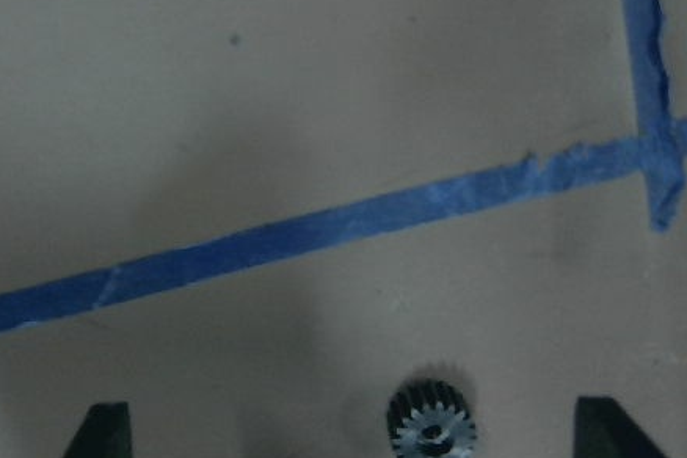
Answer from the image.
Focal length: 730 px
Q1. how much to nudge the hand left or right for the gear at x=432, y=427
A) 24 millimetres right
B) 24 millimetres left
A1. A

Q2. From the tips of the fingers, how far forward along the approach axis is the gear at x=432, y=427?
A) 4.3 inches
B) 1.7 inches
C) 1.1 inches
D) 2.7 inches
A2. C

